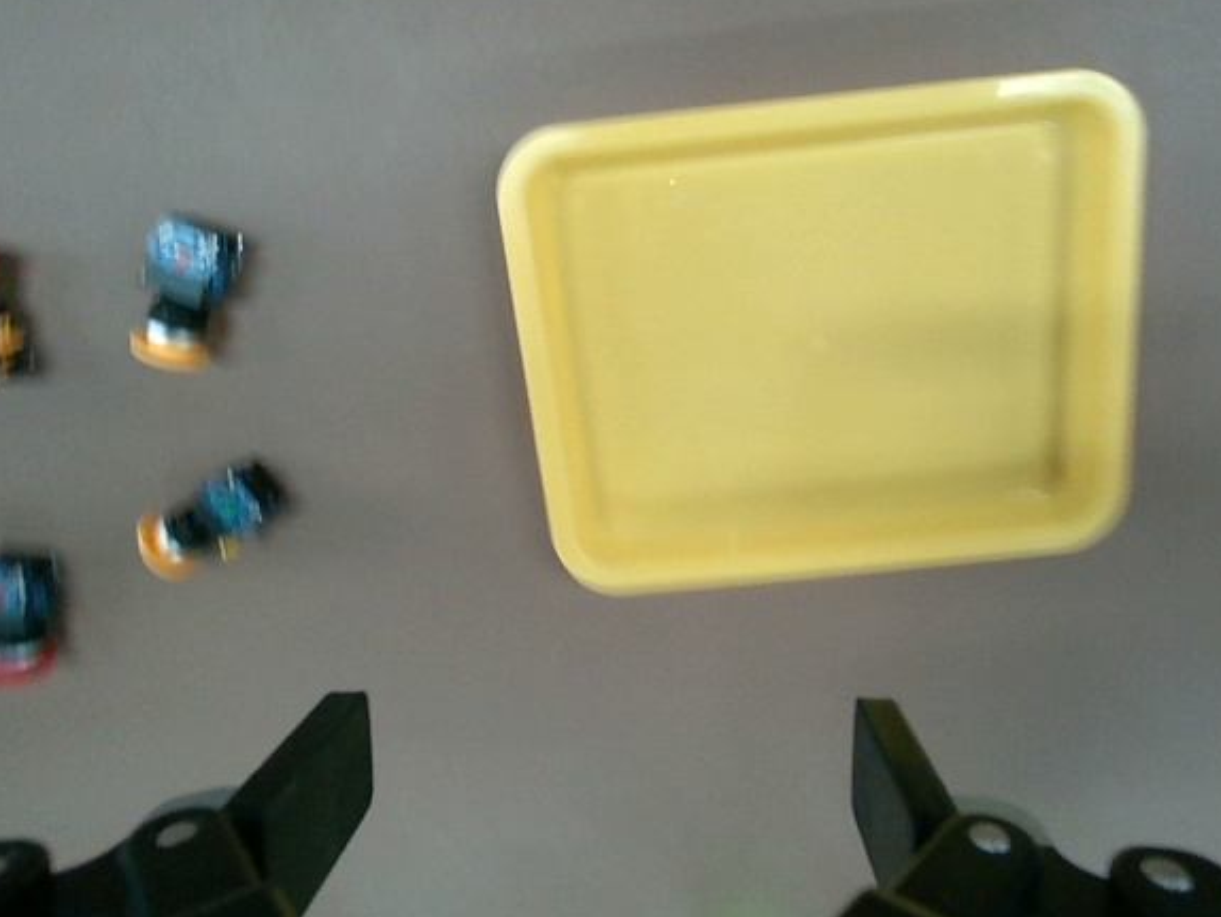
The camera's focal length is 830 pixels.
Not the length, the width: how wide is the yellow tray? The yellow tray has a width of 0.338 m.
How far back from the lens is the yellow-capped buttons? The distance between the camera and the yellow-capped buttons comes out to 0.446 m.
